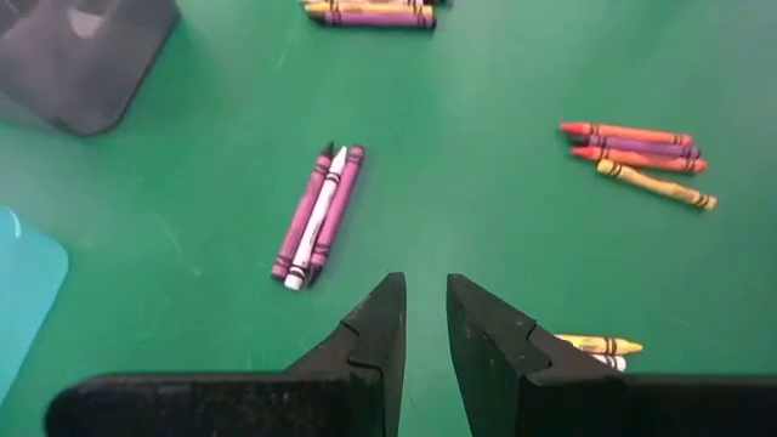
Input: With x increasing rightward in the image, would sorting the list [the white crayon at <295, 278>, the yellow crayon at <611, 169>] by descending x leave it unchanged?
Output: no
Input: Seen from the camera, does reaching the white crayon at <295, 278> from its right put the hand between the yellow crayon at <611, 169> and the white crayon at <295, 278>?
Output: yes
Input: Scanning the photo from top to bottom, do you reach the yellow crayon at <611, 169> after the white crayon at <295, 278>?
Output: no
